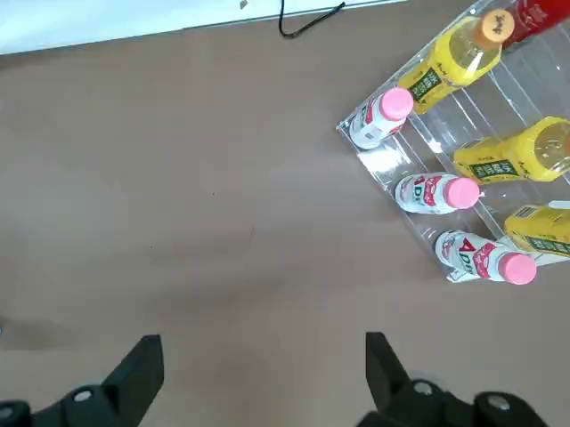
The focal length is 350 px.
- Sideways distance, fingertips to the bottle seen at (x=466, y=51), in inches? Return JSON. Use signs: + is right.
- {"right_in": 7.4}
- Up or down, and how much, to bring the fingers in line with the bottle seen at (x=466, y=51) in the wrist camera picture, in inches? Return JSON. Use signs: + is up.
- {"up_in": 7.7}
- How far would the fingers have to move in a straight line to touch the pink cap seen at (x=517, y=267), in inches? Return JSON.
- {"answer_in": 15.8}
